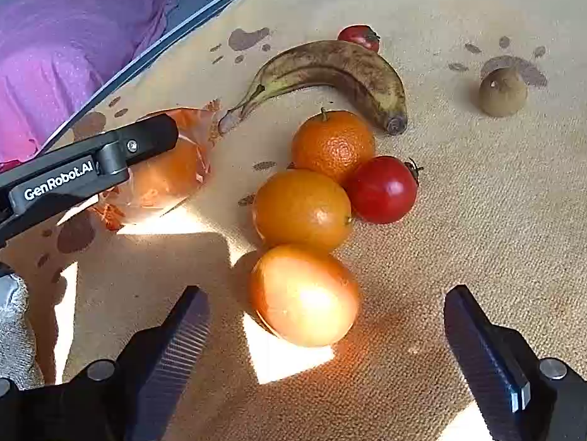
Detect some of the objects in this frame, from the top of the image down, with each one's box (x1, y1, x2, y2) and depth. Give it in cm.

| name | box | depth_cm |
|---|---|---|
| red tomato | [338, 25, 380, 52] | 24.9 |
| ripe banana | [218, 40, 408, 135] | 20.8 |
| brown round fruit | [478, 67, 528, 118] | 18.4 |
| orange fruit | [292, 109, 375, 183] | 17.6 |
| red tomato | [345, 156, 420, 224] | 16.1 |
| orange fruit | [252, 169, 352, 251] | 15.4 |
| orange fruit | [249, 245, 360, 347] | 12.8 |

